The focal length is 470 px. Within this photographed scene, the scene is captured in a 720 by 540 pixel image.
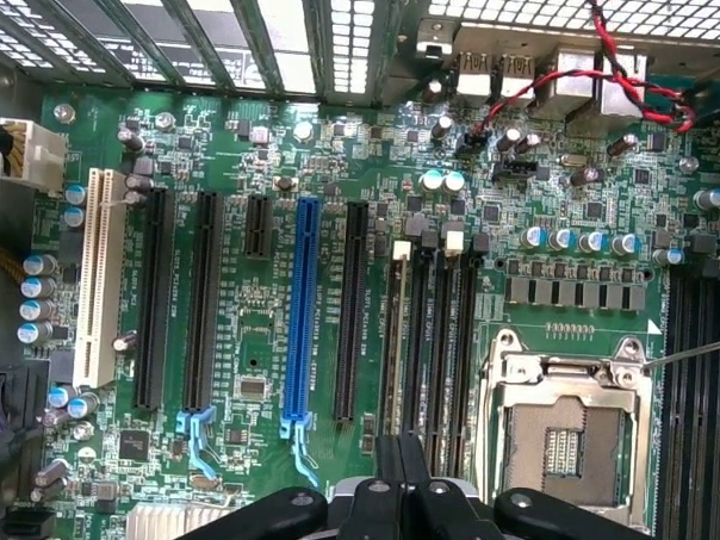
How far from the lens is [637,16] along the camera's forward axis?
15.8cm

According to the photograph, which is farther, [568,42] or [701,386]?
[701,386]

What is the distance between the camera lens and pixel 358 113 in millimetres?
204

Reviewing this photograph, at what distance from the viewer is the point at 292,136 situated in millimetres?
203

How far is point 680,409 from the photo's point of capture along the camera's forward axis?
0.20 metres

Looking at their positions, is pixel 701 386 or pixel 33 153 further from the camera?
pixel 701 386

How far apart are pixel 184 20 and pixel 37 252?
0.12m

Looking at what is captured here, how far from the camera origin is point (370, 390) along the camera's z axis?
201 mm

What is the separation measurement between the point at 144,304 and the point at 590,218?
0.19m

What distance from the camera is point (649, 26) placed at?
163 mm

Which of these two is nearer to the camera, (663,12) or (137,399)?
(663,12)

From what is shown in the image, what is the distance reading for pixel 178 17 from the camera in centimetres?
14.3

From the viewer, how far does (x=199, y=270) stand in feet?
0.63

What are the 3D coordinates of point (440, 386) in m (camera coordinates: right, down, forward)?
(0.034, 0.050, 0.198)

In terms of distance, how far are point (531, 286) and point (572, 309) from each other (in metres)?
0.02

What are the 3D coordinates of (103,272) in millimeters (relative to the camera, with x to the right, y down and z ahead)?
(-100, 1, 183)

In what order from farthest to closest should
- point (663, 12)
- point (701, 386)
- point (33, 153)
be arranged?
point (701, 386), point (33, 153), point (663, 12)

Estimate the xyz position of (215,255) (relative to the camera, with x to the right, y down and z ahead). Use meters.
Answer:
(-0.061, -0.006, 0.197)

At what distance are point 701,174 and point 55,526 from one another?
319 millimetres

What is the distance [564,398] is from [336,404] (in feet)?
0.32

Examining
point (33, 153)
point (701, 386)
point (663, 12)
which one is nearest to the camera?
point (663, 12)

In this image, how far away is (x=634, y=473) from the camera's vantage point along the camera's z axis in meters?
0.20

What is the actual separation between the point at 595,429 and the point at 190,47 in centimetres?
22.4
